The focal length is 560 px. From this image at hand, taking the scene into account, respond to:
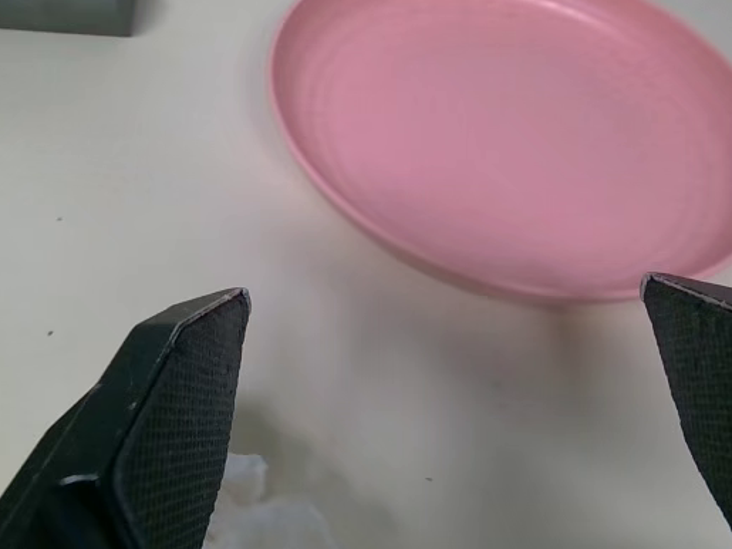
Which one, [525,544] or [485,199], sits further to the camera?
[485,199]

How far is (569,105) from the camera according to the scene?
0.795 ft

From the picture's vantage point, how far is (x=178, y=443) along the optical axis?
2.84 inches

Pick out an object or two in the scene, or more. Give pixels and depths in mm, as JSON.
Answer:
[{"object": "pink plate", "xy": [525, 118], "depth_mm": 233}]

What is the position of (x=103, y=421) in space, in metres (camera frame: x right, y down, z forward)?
(-0.029, 0.016, 0.063)

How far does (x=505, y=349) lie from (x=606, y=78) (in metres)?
0.160

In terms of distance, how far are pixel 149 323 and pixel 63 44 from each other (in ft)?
0.675

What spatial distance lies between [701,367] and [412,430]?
0.085m

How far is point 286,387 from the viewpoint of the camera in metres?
0.156

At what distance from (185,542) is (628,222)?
185mm

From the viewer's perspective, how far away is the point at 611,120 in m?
0.239

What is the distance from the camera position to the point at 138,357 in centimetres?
7.1

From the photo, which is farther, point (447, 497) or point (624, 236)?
point (624, 236)

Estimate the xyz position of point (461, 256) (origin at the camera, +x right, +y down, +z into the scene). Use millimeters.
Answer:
(31, -6, 182)

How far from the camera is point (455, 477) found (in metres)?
0.145

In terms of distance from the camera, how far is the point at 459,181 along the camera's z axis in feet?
0.676

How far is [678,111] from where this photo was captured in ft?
0.794

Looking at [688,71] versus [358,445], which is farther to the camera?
[688,71]
